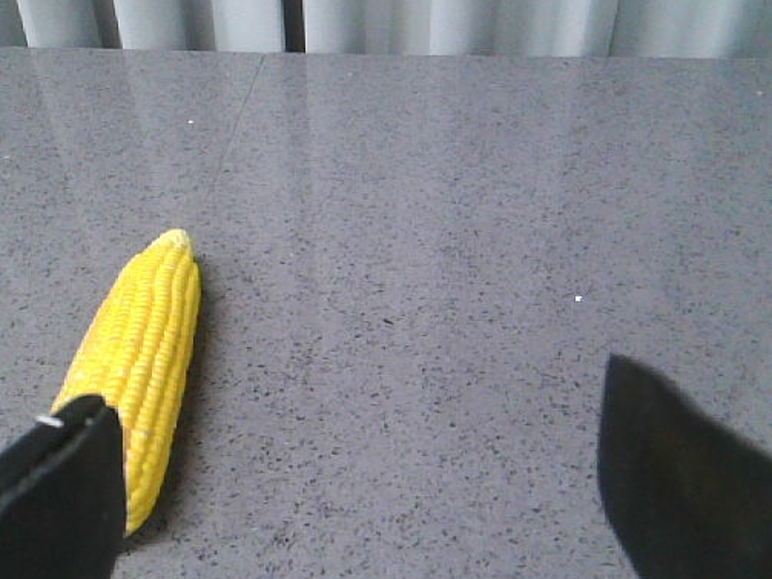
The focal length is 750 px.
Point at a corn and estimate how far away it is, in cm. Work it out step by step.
Location: (135, 349)
Edge pixels: (72, 363), (182, 388)
Size in the image = sqrt((182 - 72)^2 + (388 - 363)^2) = 113 px
True size: about 4.7 cm
Depth = focal length * true size / size in the image = 750 * 4.7 / 113 = 31.2 cm
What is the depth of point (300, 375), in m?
0.371
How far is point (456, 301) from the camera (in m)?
0.414
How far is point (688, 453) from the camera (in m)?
0.090
